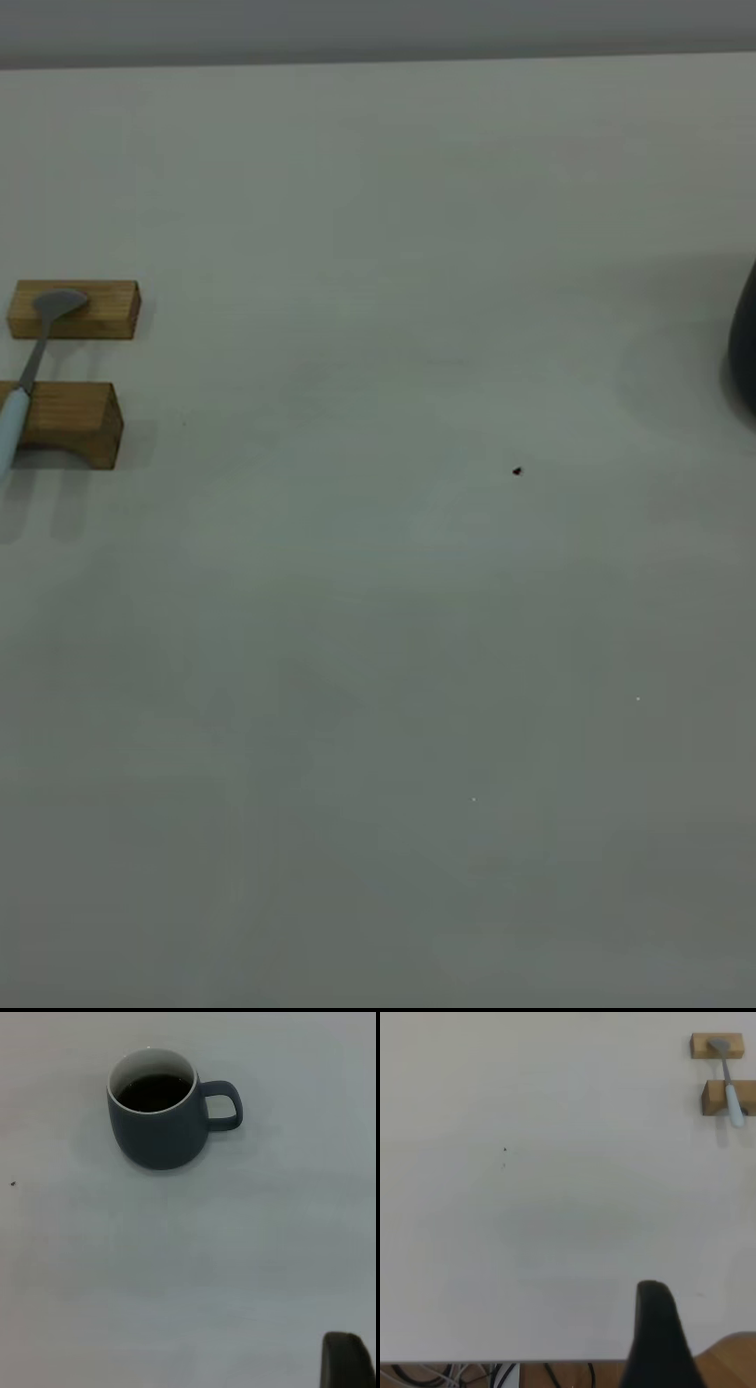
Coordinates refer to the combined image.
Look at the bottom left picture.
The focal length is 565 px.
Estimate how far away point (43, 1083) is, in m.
0.606
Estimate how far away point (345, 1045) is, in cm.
63.5
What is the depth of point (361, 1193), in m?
0.543
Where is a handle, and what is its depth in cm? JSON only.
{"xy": [225, 1107], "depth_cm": 59.2}
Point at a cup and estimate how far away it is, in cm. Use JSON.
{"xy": [156, 1115], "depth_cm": 48.1}
